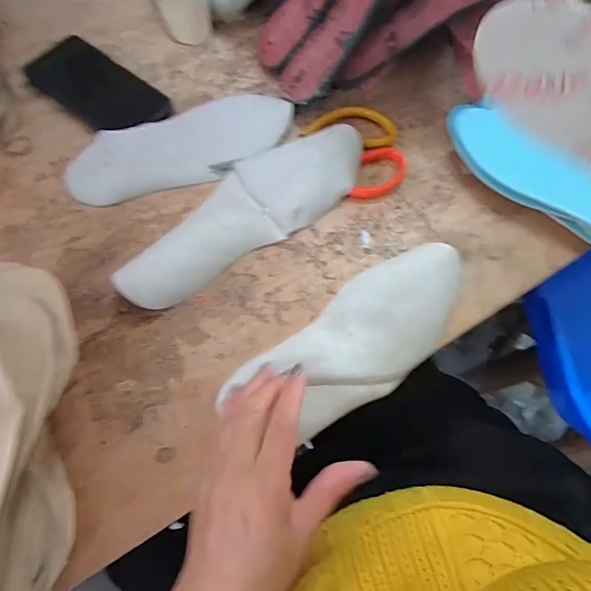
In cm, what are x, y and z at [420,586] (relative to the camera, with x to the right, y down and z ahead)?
(7.8, 18.3, 25.9)

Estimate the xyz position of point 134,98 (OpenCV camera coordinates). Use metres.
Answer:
(-0.173, -0.212, 0.445)

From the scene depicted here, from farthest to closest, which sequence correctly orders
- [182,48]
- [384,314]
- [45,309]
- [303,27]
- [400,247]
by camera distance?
[182,48] > [303,27] > [400,247] > [384,314] > [45,309]

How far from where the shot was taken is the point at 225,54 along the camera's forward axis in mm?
490

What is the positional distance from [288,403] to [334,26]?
0.363m

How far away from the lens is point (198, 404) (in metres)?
0.333

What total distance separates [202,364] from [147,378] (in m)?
0.046

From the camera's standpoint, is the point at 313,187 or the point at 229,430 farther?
the point at 313,187

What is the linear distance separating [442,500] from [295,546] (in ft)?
0.440

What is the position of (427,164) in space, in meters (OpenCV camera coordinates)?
(0.137, -0.135, 0.428)

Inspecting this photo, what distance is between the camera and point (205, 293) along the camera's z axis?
1.220 feet

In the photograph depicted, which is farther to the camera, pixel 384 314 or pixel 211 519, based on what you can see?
pixel 384 314

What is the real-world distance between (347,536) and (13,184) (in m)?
0.446

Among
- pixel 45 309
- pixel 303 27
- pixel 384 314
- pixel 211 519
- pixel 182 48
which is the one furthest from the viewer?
pixel 182 48

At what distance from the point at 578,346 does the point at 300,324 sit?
0.513m

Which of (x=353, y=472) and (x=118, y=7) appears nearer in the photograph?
(x=353, y=472)

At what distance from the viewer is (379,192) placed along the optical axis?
0.415 meters

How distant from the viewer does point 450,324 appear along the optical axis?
361mm

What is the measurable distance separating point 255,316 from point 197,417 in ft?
0.317

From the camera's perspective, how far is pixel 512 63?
25.2 centimetres

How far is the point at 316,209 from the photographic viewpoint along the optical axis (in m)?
0.399

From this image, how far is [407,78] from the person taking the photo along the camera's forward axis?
470 millimetres

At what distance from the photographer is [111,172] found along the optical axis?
401 millimetres
